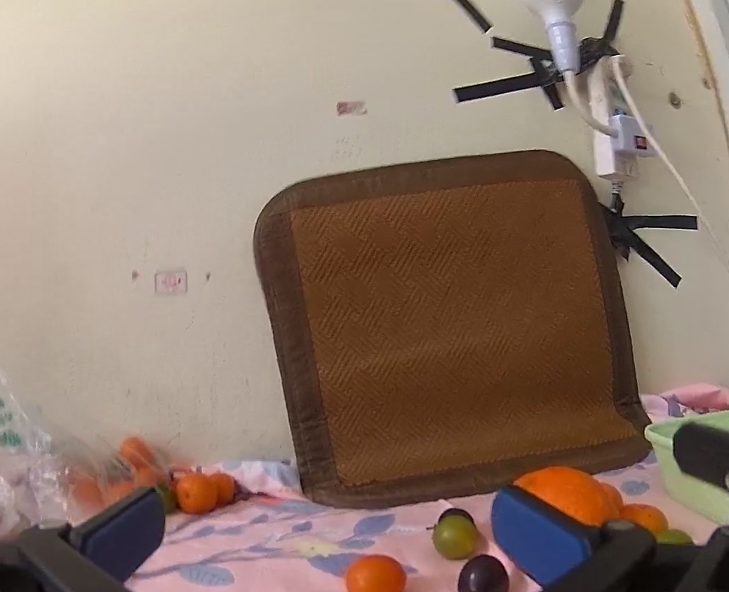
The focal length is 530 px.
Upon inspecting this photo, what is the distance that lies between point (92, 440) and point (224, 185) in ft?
0.973

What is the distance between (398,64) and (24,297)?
1.558ft

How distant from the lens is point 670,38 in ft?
1.973

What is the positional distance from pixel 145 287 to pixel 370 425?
0.870ft

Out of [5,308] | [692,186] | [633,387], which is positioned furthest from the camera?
[692,186]

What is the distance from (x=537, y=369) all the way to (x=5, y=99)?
2.199 ft

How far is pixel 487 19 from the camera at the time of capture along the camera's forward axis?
55.8 cm

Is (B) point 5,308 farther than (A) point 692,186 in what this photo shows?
No

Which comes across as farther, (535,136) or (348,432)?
(535,136)

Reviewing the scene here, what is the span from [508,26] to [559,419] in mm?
462

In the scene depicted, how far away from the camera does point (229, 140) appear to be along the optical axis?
0.511 m

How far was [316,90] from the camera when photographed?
0.526m

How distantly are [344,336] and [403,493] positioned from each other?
0.532 feet

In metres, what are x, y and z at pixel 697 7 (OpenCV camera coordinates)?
(0.513, -0.468, 0.595)

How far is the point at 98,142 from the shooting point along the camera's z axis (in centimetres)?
49.1

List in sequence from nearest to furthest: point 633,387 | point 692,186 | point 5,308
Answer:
point 5,308, point 633,387, point 692,186

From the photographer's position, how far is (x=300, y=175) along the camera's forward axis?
0.519 meters

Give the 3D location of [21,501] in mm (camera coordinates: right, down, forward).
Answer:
(-279, 158, 333)

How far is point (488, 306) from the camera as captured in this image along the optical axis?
20.47 inches

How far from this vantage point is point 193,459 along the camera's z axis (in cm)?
49.1

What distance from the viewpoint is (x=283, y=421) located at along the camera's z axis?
506 mm

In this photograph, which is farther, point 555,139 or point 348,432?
point 555,139

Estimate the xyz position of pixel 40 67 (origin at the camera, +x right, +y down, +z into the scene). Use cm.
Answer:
(-36.7, -28.3, 48.2)
